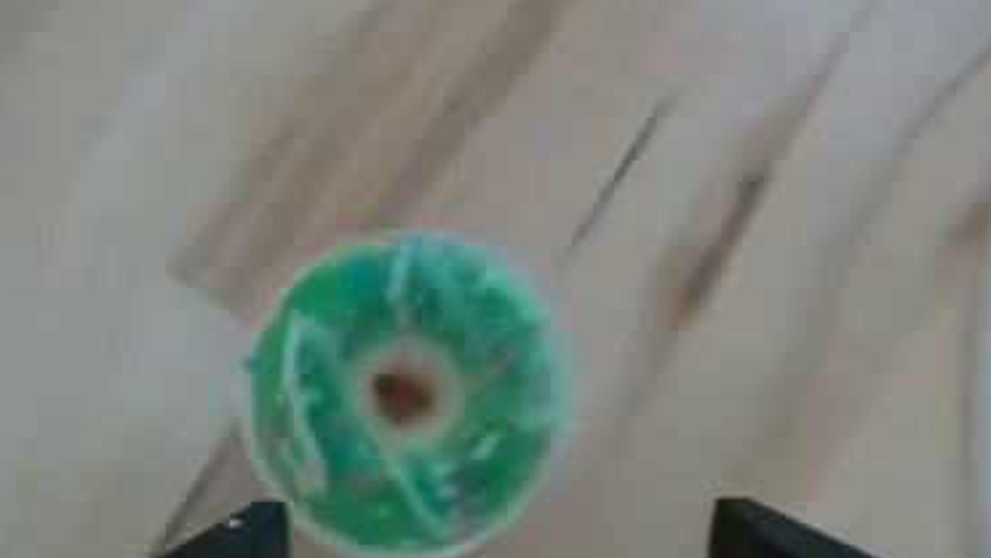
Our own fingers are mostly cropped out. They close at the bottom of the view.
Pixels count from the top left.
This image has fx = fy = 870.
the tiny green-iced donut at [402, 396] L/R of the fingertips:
left
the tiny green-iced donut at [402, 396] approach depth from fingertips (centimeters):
2.3
